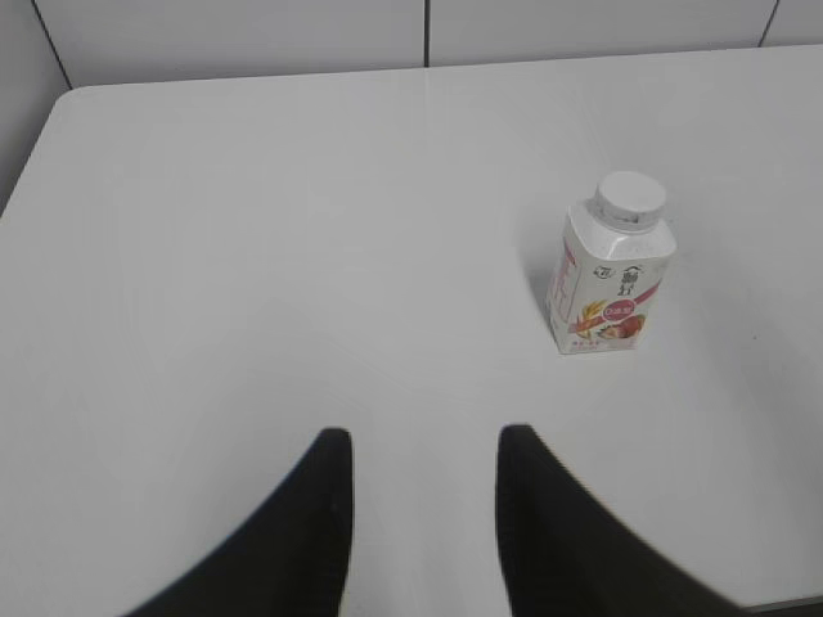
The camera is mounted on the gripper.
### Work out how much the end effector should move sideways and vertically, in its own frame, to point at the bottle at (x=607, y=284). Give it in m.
right 0.109 m, down 0.054 m

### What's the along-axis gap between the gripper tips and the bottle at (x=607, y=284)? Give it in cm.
24.5 cm

